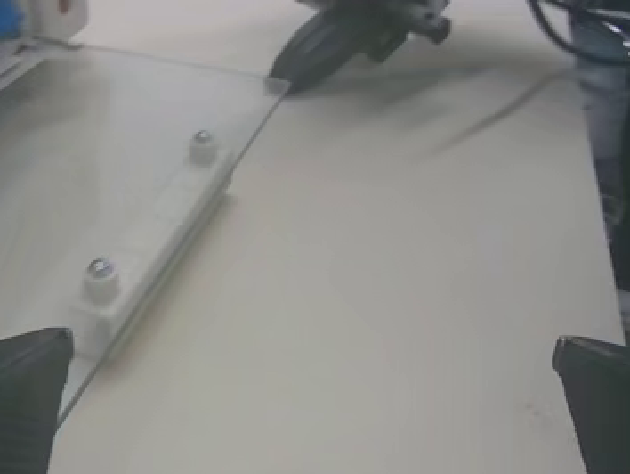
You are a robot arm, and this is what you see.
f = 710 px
(1) i need the depth for the door @ column 18, row 205
(in centimeters) Roughly is fine. Reply in plain English.
Solution: 30 centimetres, roughly.
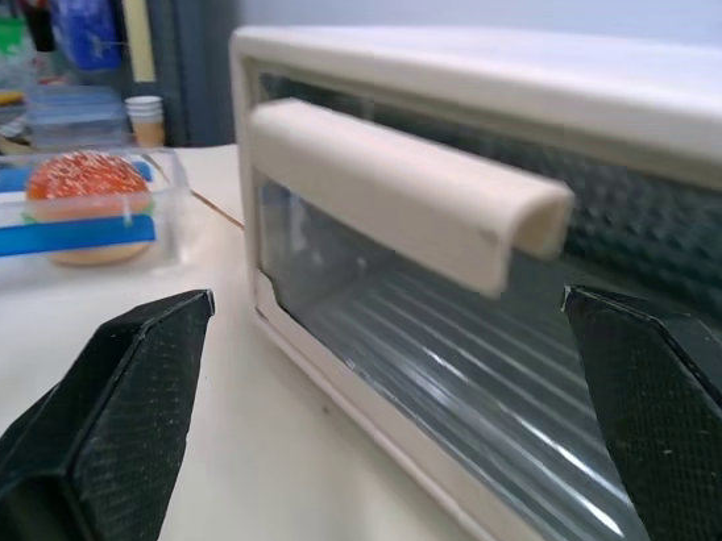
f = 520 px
(2) i need the depth for the spot at column 651, row 111
(in centimeters) Roughly is fine. Reply in plain English.
Solution: 13 centimetres, roughly.
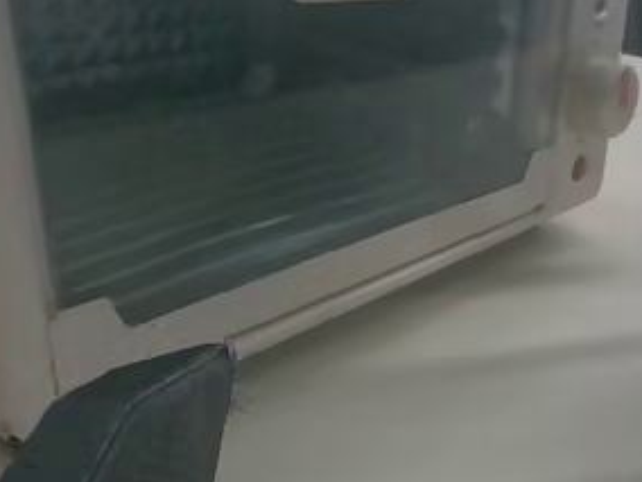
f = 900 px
(3) i need the depth for the spot at column 595, row 247
(in centimeters) Roughly is fine. Reply in plain English.
Solution: 42 centimetres, roughly.
